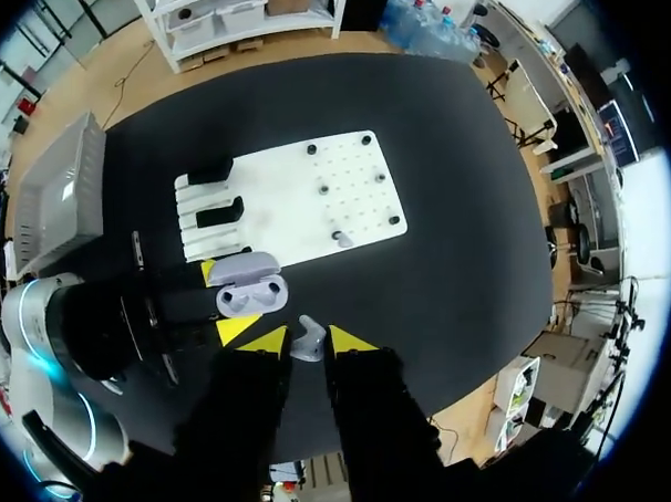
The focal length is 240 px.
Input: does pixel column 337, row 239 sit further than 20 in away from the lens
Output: No.
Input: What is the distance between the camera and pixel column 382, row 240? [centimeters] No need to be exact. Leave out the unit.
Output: 31
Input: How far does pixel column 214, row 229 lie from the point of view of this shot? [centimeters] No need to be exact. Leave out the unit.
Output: 27
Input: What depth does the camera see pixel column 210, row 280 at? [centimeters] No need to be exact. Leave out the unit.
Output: 13
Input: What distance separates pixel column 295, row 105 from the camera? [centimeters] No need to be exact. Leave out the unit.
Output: 30
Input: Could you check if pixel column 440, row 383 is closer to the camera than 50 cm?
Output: Yes.
